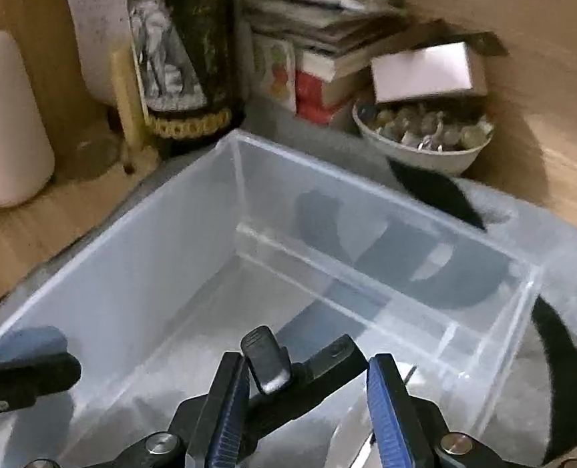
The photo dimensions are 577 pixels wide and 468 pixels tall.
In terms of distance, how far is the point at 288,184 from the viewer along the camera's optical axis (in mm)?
206

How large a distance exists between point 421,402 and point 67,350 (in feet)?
0.489

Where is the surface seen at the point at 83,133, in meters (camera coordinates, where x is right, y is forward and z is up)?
(-0.224, 0.405, 0.114)

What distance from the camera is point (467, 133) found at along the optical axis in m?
0.271

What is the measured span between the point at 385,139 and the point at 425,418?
22.4 centimetres

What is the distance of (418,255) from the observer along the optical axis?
0.181m

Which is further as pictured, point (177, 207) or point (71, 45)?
point (71, 45)

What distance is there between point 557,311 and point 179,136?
278 millimetres

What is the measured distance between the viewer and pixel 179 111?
269 mm

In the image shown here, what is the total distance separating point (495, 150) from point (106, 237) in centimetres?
31.5

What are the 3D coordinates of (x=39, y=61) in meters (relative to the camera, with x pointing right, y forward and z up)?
(-0.244, 0.326, 0.174)

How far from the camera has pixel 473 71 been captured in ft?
0.835

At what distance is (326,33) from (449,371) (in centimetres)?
22.2

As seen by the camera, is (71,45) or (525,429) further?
(71,45)

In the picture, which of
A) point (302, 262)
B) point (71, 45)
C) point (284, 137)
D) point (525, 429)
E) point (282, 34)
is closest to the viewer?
point (525, 429)

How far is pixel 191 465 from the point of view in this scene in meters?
0.070

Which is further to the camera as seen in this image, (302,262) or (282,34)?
(282,34)

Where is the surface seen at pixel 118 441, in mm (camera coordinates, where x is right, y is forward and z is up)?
(-84, 170, -98)

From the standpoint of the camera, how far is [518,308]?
0.134 metres

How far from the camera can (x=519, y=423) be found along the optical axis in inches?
6.62

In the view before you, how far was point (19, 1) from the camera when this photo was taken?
276mm

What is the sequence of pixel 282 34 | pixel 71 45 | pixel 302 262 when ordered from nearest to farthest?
pixel 302 262, pixel 282 34, pixel 71 45

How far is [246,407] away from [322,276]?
130 millimetres
